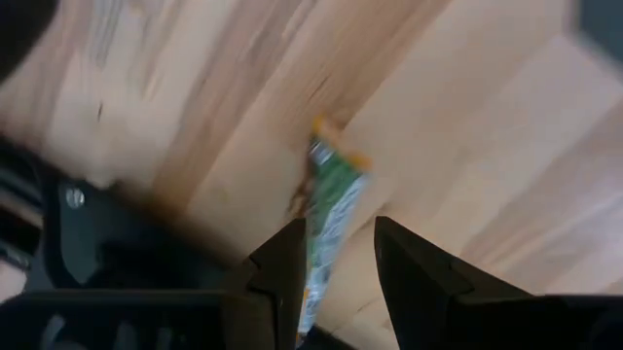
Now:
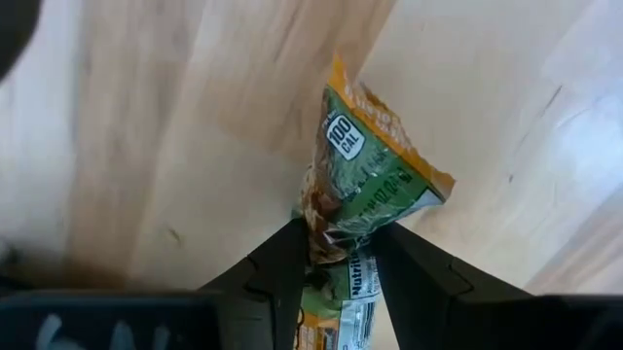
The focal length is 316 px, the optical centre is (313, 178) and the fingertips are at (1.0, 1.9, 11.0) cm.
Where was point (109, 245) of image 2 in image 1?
[177, 191]
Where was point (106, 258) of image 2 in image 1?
[173, 199]
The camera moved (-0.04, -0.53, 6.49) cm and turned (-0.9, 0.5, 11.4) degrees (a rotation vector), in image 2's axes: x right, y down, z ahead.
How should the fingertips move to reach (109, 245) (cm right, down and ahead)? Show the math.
Same point in image 1: (177, 191)
Lens distortion: small
With the camera's turn undone = (177, 191) rotated by (0.9, -0.5, -11.4) degrees = (179, 213)
Shift in x = 179 − 109 = 70 px
Pixels from centre = 179 − 313 = -134 px
Depth = (focal length × move right − pixels from centre × move ahead) / shift = (316 × (-0.04) − (-134) × 6.49) / 70 = (-12.64 − (-869.66)) / 70 = 857.02 / 70 = 12.2 cm
Right of the camera = (x − centre x) × depth / focal length = (109 − 313) × 12.2 / 316 = -7.9 cm
Down from the camera = (y − centre y) × depth / focal length = (245 − 178) × 12.2 / 316 = 2.6 cm
From the fingertips = (right, down, depth) − fingertips = (-7.9, 2.6, 12.2) − (1.0, 1.9, 11.0) = (-8.9, 0.7, 1.2) cm
Between the fingers? no
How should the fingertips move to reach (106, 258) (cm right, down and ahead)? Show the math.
Same point in image 1: (173, 199)
Lens distortion: small
With the camera's turn undone = (173, 199) rotated by (0.9, -0.5, -11.4) degrees = (176, 222)
Shift in x = 176 − 106 = 70 px
Pixels from centre = 176 − 313 = -137 px
Depth = (focal length × move right − pixels from centre × move ahead) / shift = (316 × (-0.04) − (-137) × 6.49) / 70 = (-12.64 − (-889.13)) / 70 = 876.49 / 70 = 12.5 cm
Right of the camera = (x − centre x) × depth / focal length = (106 − 313) × 12.5 / 316 = -8.2 cm
Down from the camera = (y − centre y) × depth / focal length = (258 − 178) × 12.5 / 316 = 3.2 cm
From the fingertips = (right, down, depth) − fingertips = (-8.2, 3.2, 12.5) − (1.0, 1.9, 11.0) = (-9.2, 1.3, 1.5) cm
Between the fingers? no
